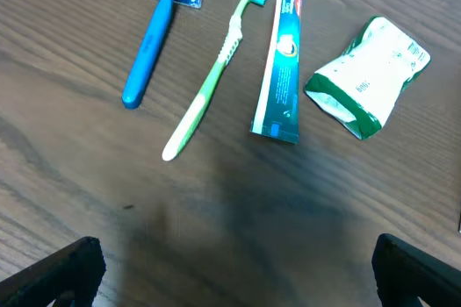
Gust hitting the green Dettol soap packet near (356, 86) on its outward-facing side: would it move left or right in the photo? Left
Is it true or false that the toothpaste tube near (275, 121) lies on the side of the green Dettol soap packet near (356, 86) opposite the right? True
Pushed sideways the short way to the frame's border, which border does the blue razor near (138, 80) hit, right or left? Left
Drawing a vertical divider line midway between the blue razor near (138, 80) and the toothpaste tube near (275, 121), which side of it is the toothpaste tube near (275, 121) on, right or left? Right
